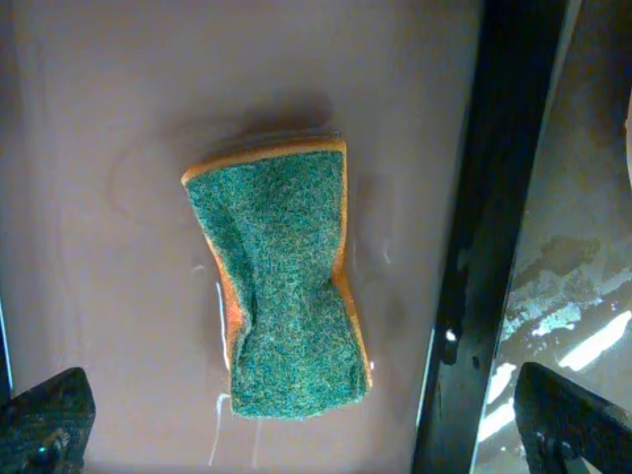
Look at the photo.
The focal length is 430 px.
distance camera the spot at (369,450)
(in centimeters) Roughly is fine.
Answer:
19
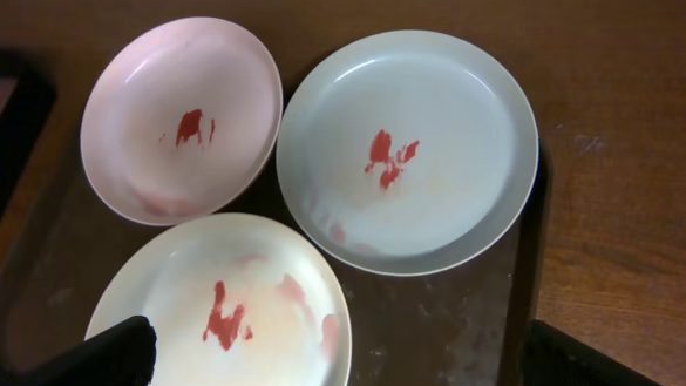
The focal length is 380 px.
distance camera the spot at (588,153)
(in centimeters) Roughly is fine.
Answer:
29
